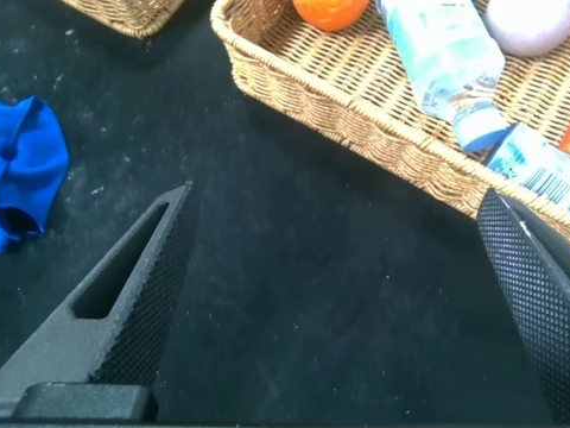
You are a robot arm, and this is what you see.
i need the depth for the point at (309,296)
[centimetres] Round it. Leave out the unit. 29
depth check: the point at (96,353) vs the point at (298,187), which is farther point at (298,187)
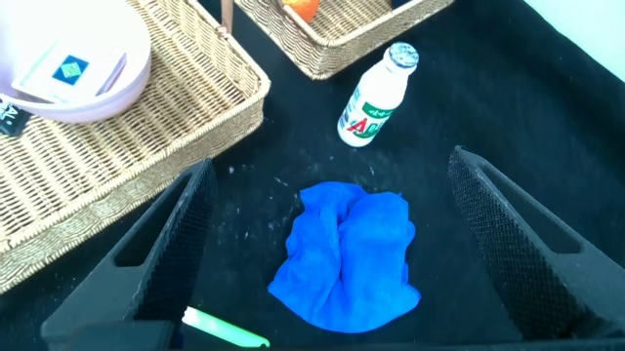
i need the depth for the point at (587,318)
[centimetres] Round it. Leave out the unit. 7
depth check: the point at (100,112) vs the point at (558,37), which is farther point at (558,37)
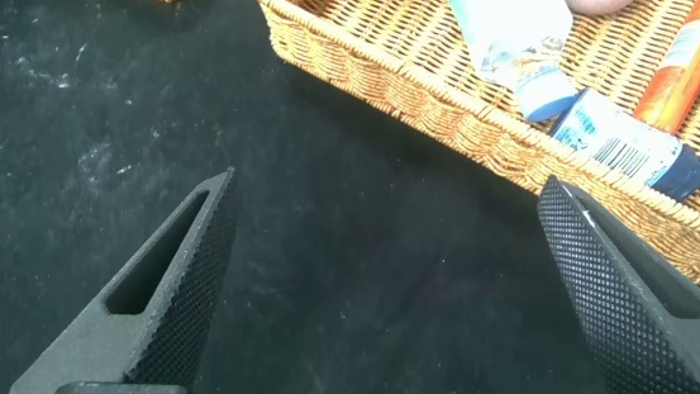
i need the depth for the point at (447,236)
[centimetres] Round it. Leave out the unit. 28
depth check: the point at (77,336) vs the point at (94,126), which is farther point at (94,126)
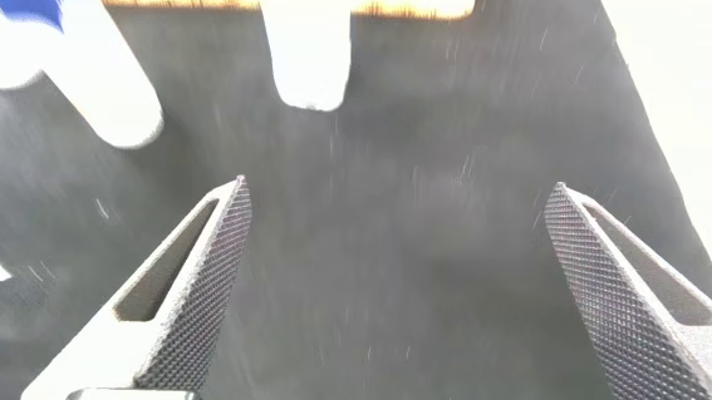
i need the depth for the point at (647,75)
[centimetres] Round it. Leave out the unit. 35
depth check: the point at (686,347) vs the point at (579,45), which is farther point at (579,45)
